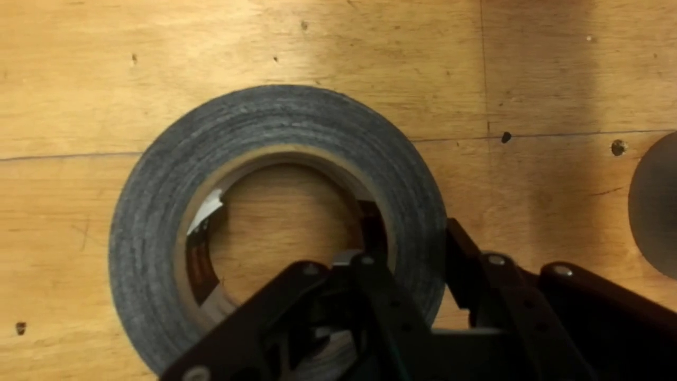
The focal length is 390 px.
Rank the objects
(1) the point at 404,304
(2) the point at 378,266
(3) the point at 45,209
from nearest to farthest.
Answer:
(1) the point at 404,304 → (2) the point at 378,266 → (3) the point at 45,209

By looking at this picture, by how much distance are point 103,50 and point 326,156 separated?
120mm

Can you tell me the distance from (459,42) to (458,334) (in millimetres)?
165

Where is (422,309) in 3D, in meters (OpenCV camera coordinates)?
(0.033, 0.047, 0.157)

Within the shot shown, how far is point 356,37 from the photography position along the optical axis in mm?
200

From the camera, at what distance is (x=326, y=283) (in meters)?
0.118

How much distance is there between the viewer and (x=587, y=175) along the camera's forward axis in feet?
0.723

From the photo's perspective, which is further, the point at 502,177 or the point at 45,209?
the point at 502,177

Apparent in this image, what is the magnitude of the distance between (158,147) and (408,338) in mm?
114

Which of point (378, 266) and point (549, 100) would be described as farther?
point (549, 100)

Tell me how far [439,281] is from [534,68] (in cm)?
13.7

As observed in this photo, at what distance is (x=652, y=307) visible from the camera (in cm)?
10.3

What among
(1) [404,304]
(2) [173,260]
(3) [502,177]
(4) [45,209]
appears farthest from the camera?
(3) [502,177]

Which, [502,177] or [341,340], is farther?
[502,177]

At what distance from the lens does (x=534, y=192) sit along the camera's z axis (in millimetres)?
215

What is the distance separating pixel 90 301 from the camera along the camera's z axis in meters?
0.180

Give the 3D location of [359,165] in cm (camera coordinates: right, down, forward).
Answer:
(0.8, -1.1, 15.6)

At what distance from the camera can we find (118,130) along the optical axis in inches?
7.19

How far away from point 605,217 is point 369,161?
156mm

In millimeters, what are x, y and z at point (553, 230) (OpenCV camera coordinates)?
(119, 21, 217)

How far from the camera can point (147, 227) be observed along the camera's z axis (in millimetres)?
144

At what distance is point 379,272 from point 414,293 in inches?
1.79

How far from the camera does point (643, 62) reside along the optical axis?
22.6cm
